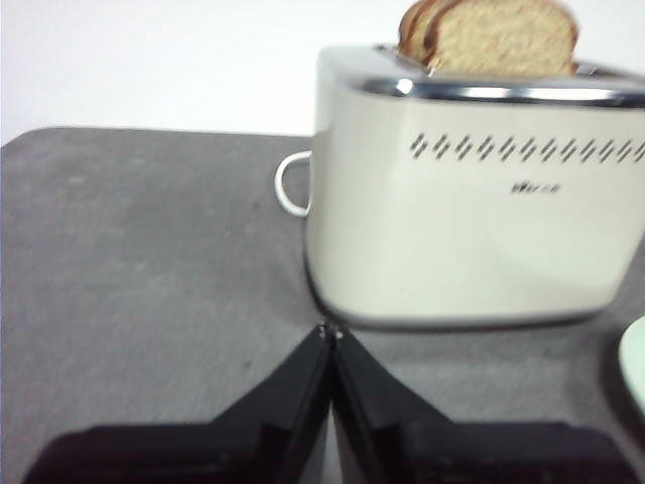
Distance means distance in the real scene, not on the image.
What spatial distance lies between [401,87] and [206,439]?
232 mm

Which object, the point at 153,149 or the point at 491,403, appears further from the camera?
the point at 153,149

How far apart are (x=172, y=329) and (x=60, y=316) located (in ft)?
0.280

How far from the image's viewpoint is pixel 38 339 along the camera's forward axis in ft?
1.047

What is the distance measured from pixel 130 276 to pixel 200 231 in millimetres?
94

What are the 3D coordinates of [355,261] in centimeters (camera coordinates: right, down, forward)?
(1.7, 1.3, 31.2)

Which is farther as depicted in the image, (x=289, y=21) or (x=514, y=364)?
(x=289, y=21)

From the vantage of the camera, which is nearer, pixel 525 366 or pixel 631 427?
pixel 631 427

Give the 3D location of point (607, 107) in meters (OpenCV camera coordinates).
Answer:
(0.159, -0.078, 0.264)

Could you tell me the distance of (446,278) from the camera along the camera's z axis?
1.027 ft

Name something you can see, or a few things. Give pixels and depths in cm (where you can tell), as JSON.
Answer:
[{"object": "white cord", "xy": [293, 184]}, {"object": "toaster", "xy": [474, 193], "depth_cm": 28.1}, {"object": "bread", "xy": [504, 38], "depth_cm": 28.4}]

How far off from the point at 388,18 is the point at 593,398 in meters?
0.614

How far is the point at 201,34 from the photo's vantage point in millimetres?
686

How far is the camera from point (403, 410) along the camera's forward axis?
0.269 ft

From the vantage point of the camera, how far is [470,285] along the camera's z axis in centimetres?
31.9

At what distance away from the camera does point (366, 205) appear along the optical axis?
287mm

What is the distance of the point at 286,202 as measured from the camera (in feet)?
1.754

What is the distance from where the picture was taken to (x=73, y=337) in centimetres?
32.3
